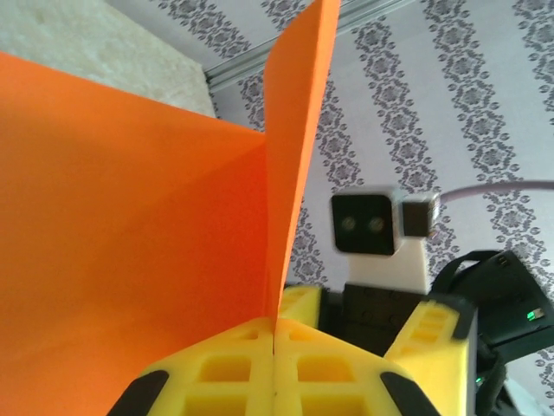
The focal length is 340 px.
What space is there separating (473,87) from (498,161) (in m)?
0.15

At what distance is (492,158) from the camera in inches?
24.81

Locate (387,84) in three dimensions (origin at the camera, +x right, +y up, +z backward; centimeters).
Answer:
(23.2, 25.3, -67.9)

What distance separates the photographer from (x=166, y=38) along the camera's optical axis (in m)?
0.60

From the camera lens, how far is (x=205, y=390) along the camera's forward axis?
0.191 feet

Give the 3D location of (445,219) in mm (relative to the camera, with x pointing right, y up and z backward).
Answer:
(341, -17, -664)

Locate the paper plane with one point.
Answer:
[290,157]

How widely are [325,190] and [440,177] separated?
0.738 ft

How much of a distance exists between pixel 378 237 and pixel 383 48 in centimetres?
61.5

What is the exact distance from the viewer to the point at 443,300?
0.497 ft

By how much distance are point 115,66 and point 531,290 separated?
495mm

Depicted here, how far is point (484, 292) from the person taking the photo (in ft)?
0.72

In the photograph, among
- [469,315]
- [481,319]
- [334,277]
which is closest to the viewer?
[469,315]

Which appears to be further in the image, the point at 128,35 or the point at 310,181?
the point at 310,181

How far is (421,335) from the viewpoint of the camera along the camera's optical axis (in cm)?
12.1

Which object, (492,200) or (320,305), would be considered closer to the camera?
(320,305)

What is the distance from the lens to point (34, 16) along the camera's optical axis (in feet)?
1.13

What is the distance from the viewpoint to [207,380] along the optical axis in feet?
0.23
